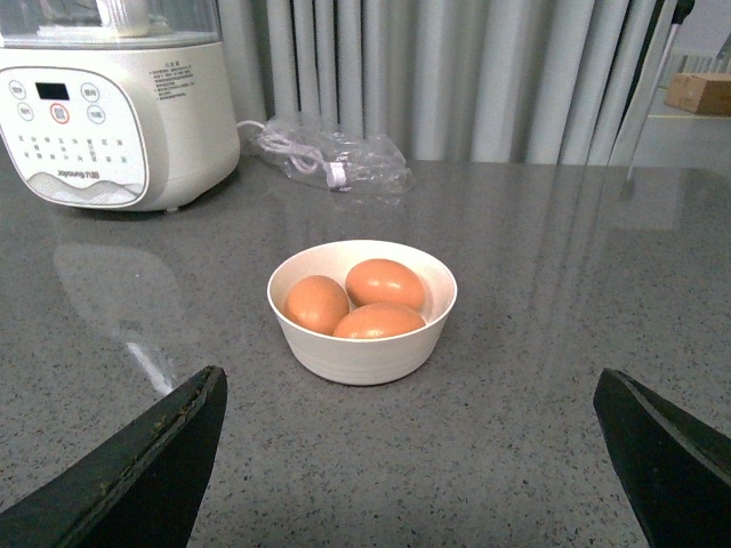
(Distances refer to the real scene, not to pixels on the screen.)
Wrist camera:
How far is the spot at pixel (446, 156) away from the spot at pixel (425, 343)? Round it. approx. 51cm
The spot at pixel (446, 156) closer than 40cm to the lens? no
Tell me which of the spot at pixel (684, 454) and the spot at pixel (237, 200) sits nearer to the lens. the spot at pixel (684, 454)
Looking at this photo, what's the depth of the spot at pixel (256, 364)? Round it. approx. 29cm
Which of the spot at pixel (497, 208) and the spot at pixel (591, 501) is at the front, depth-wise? the spot at pixel (591, 501)
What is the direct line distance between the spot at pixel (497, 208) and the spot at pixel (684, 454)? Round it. approx. 48cm
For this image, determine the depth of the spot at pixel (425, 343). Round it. approx. 26cm
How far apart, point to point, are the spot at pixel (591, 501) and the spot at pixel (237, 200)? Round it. approx. 46cm
